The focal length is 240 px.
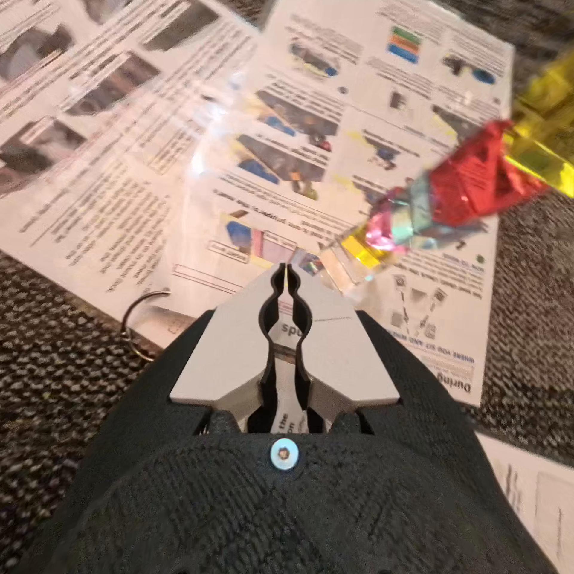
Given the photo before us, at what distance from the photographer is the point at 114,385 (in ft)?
0.515

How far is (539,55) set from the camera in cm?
31.5

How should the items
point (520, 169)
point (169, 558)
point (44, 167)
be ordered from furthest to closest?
point (44, 167), point (520, 169), point (169, 558)

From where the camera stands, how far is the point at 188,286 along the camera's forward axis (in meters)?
0.171

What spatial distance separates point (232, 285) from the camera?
0.594 ft

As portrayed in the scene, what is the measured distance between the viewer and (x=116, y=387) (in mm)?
157

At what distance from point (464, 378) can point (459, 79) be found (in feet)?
1.069

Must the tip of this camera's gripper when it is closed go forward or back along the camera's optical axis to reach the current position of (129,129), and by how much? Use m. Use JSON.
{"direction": "forward", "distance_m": 0.036}

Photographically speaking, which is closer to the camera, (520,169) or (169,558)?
(169,558)

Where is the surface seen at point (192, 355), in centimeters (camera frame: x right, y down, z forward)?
(-3.0, 2.2, 7.7)

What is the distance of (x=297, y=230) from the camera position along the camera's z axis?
0.202 meters

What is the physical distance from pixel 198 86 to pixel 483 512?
0.960 ft

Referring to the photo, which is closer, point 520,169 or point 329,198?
point 520,169

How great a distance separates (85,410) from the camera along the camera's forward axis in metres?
0.152

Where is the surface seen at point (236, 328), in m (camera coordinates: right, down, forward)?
(-0.018, 0.015, 0.087)

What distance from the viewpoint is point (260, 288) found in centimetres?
10.9

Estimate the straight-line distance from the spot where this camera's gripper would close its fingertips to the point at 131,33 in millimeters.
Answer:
246

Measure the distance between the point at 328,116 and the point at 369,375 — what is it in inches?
9.75

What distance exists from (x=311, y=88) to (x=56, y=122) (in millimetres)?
213

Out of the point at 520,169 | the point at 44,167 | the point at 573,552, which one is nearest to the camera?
the point at 520,169

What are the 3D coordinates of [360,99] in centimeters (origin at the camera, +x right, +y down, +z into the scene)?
(7.4, -18.8, 24.2)

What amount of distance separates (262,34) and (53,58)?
0.177m

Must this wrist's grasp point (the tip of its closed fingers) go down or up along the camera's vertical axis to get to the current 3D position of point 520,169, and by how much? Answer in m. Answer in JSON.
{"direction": "up", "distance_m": 0.020}

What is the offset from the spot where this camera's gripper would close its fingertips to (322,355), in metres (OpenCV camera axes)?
(0.012, 0.035, -0.077)

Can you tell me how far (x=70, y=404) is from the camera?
5.93 inches

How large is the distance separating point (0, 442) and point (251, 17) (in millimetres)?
387

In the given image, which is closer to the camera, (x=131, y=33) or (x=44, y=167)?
(x=44, y=167)
